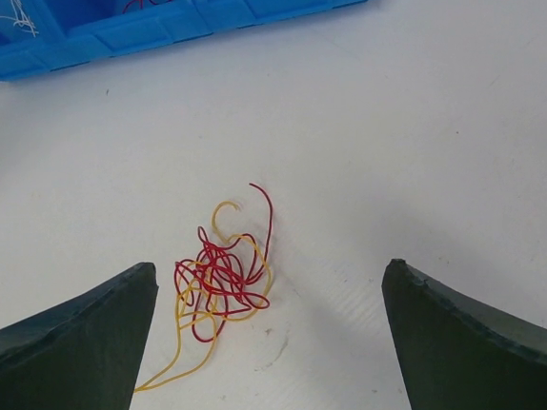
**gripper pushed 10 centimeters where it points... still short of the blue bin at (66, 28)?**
yes

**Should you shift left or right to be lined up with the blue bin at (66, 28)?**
left

